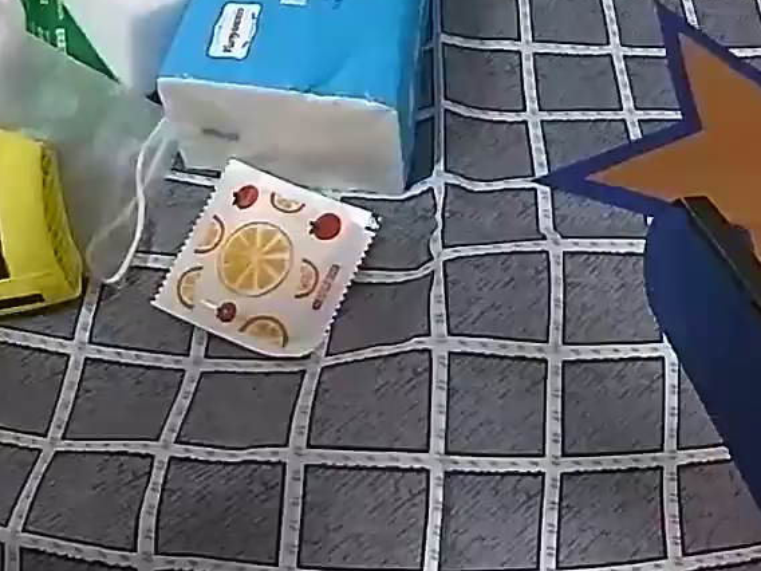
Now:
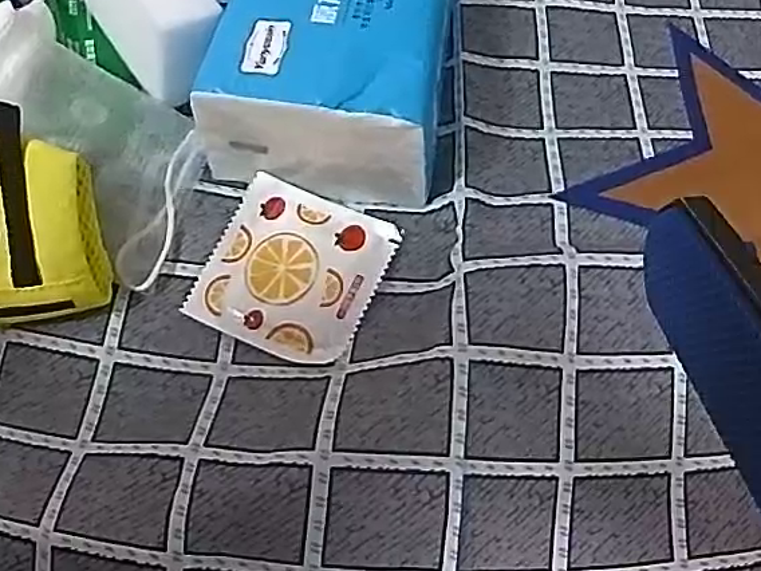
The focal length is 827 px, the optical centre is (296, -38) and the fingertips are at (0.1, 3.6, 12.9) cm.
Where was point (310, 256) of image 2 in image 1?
[284, 245]
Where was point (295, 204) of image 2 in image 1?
[268, 192]
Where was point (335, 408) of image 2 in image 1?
[309, 403]
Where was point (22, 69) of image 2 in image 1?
out of view
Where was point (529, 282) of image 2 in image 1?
[512, 270]
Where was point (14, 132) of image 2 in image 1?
out of view
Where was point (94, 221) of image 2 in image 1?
[62, 213]
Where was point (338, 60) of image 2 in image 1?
[309, 43]
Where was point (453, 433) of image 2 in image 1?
[433, 428]
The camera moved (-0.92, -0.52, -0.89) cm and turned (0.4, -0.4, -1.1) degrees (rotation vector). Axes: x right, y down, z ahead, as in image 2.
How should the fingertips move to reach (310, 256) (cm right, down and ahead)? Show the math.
Same point in image 1: (284, 245)
Lens distortion: small
Without the rotation = (284, 245) rotated by (-0.4, 0.4, 1.1) degrees = (284, 251)
Parallax in x = 284 - 310 = -26 px
Pixels from centre = 284 - 296 = -12 px
Depth = (focal length * move right - pixels from centre * move ahead) / parallax = (827 * (-0.92) - (-12) * (-0.89)) / (-26) = (-760.84 - 10.68) / (-26) = -771.52 / (-26) = 29.7 cm
Right of the camera ~ 0.5 cm
Down from the camera ~ 11.0 cm
Offset = (right, down, depth) - fingertips = (0.5, 11.0, 29.7) - (0.1, 3.6, 12.9) = (0.4, 7.4, 16.8) cm
Between the fingers? no
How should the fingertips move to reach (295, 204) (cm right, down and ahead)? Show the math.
Same point in image 1: (268, 192)
Lens distortion: small
Without the rotation = (268, 192) rotated by (-0.4, 0.4, 1.1) degrees = (269, 198)
Parallax in x = 269 - 295 = -26 px
Pixels from centre = 269 - 296 = -27 px
Depth = (focal length * move right - pixels from centre * move ahead) / parallax = (827 * (-0.92) - (-27) * (-0.89)) / (-26) = (-760.84 - 24.03) / (-26) = -784.87 / (-26) = 30.2 cm
Right of the camera ~ 0.0 cm
Down from the camera ~ 9.1 cm
Offset = (right, down, depth) - fingertips = (0.0, 9.1, 30.2) - (0.1, 3.6, 12.9) = (-0.1, 5.5, 17.3) cm
Between the fingers? no
